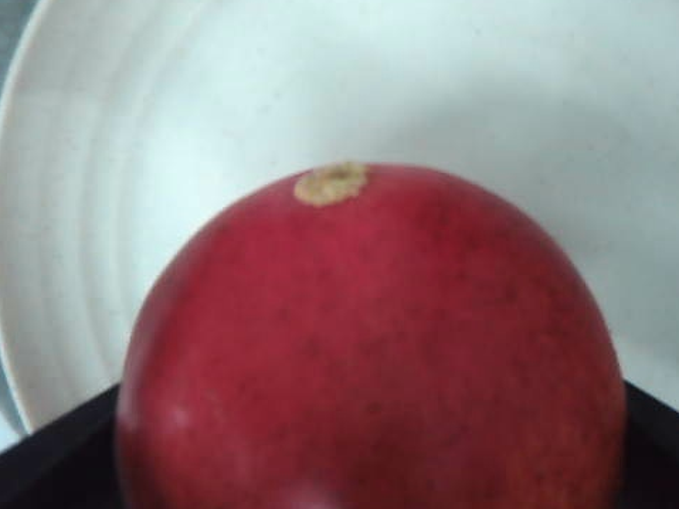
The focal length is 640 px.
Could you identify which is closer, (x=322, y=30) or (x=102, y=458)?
(x=102, y=458)

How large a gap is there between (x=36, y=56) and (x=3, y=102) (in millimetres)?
13

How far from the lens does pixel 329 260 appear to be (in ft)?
0.254

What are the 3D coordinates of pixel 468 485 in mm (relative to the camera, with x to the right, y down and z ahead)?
(14, 25, 69)

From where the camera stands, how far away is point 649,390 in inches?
5.41

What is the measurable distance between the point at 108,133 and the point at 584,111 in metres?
0.106

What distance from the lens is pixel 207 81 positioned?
15.3cm

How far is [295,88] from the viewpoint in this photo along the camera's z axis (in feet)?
0.489

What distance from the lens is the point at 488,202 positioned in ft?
0.289

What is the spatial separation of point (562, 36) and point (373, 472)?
0.101 m

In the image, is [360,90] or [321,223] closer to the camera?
[321,223]

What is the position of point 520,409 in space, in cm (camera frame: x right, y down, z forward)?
(2.1, 1.7, 7.2)

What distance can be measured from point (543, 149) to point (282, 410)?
91mm

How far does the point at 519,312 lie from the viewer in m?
0.077

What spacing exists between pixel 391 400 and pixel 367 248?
0.018m

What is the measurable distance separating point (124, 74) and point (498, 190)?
3.43 inches

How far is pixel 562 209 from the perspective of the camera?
0.450 ft

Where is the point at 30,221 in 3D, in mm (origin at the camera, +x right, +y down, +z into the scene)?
(-71, -8, 151)

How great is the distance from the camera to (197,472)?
0.073 metres

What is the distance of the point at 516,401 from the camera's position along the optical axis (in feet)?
0.238

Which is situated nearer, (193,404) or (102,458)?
(193,404)

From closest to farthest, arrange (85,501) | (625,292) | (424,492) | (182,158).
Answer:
(424,492) < (85,501) < (625,292) < (182,158)

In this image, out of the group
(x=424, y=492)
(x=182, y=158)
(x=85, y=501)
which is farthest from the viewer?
(x=182, y=158)
